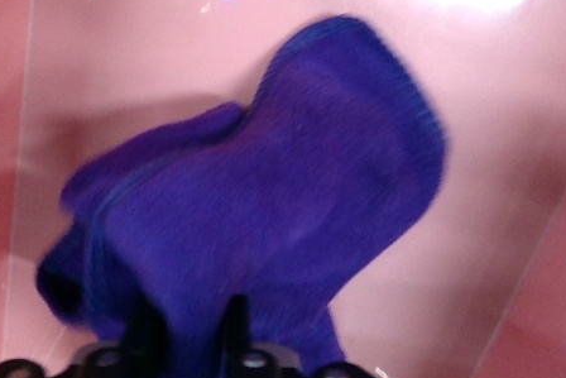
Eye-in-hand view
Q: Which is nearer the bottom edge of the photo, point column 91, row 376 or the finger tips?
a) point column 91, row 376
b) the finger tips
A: a
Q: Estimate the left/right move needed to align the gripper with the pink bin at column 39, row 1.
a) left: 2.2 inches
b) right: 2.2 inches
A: a
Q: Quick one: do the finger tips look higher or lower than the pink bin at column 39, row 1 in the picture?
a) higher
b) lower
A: b
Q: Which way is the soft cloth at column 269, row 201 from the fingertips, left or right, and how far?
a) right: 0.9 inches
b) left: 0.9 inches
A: a
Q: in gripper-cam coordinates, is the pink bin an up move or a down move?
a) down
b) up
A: b
